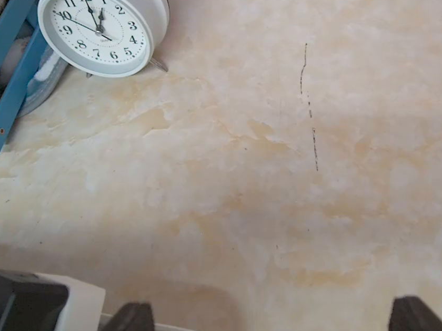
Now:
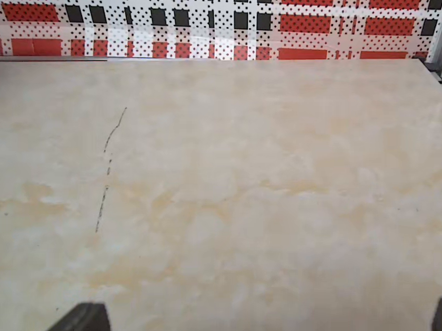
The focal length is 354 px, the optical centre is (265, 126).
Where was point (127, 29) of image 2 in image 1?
out of view
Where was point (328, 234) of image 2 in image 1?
out of view
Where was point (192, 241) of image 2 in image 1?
[395, 186]
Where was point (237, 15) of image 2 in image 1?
out of view
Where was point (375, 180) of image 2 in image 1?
out of view
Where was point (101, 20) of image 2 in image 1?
out of view
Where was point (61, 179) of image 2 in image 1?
[274, 119]
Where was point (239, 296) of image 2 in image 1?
[441, 237]
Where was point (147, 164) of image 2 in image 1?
[340, 107]
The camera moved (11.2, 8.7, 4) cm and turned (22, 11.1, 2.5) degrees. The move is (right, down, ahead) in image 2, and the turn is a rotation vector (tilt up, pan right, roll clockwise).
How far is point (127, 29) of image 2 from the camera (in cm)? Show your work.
Match in image 1: out of view, so can't triangulate
Estimated depth ~ 48.0 cm
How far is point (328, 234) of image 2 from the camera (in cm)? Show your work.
Match in image 1: out of view, so can't triangulate
Estimated depth ~ 25.8 cm
